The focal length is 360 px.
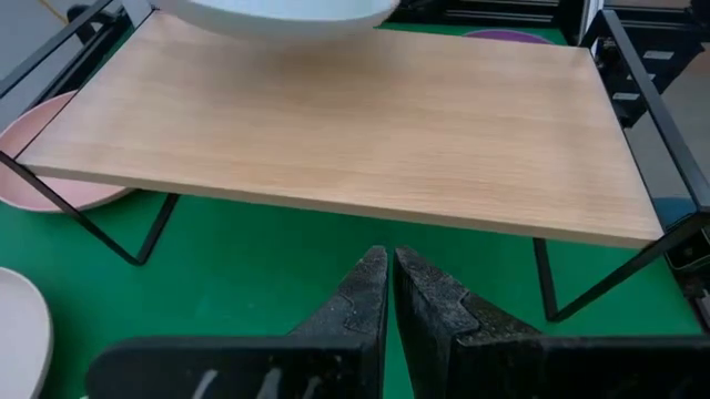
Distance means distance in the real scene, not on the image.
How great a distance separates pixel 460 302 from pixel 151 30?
0.36m

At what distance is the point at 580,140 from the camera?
0.816ft

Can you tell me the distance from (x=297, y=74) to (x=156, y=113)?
107mm

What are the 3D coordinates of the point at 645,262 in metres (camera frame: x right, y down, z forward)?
(0.180, 0.037, 0.222)

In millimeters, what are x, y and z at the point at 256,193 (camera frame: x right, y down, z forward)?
(-61, -6, 218)

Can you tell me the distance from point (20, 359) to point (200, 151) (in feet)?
0.79

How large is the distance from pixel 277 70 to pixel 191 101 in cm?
7.1

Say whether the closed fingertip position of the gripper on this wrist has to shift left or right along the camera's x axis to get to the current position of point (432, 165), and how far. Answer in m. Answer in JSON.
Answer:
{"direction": "right", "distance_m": 0.038}

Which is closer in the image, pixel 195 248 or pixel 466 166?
pixel 466 166

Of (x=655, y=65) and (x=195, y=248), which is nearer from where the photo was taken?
(x=195, y=248)

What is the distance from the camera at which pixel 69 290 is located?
0.33 meters

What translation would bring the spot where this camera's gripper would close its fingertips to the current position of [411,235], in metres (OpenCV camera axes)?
(0.045, 0.014, 0.264)

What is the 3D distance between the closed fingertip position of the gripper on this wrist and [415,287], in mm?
31

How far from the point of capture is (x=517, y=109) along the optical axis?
0.875 ft

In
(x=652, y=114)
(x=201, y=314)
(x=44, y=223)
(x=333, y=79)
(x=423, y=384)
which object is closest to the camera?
(x=423, y=384)

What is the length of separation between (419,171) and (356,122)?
0.196 ft

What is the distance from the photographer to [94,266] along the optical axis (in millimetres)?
348

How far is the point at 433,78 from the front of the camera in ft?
0.94

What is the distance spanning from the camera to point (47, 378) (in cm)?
29.1

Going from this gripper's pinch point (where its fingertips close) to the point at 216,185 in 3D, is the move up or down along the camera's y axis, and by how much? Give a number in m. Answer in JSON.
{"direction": "up", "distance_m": 0.030}

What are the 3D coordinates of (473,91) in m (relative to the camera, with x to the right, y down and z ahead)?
(0.089, -0.087, 0.278)

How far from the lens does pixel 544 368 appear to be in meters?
0.04

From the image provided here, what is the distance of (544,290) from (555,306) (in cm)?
1.7

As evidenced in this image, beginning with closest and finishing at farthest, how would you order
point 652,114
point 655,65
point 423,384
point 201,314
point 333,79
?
point 423,384
point 652,114
point 333,79
point 201,314
point 655,65

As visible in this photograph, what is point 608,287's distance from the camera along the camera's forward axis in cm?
27.1

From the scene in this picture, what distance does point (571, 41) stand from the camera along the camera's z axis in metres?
0.59

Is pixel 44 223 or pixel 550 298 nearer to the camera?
pixel 550 298
